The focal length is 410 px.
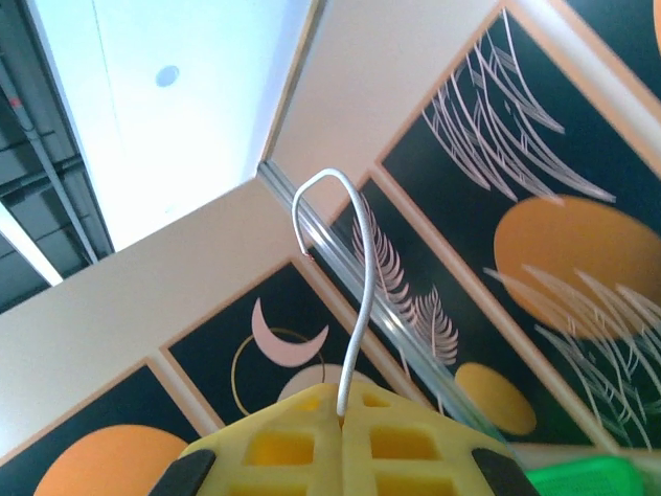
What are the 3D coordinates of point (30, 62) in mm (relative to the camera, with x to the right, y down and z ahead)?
(-1690, -1046, 2324)

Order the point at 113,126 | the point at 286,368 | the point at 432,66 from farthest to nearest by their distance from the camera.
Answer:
1. the point at 113,126
2. the point at 286,368
3. the point at 432,66

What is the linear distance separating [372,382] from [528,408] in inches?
11.95

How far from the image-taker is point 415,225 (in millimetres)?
731

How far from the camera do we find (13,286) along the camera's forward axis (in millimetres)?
3630

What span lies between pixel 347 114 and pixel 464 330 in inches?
17.85

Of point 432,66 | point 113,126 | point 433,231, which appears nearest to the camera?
point 432,66

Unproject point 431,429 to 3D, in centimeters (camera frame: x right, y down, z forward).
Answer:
(1.7, 3.1, 6.9)

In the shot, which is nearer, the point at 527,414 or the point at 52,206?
the point at 527,414

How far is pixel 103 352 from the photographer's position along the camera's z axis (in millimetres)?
718

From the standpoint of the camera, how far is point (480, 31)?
479 mm

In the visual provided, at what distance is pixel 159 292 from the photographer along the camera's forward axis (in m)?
0.788

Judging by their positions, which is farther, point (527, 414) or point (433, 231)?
point (527, 414)

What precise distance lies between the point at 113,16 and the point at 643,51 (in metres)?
1.875

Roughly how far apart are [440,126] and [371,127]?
0.134 m

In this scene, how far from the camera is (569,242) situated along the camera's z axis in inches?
21.11

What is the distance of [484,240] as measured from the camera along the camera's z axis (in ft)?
2.085

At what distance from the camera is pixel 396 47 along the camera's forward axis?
1.869ft

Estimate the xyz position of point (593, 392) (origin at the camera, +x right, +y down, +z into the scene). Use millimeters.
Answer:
(413, 227, 638)

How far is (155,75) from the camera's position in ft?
6.721

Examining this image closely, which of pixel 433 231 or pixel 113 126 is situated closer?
pixel 433 231

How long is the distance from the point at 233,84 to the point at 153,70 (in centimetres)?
57.9

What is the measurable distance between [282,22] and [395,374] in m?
2.161
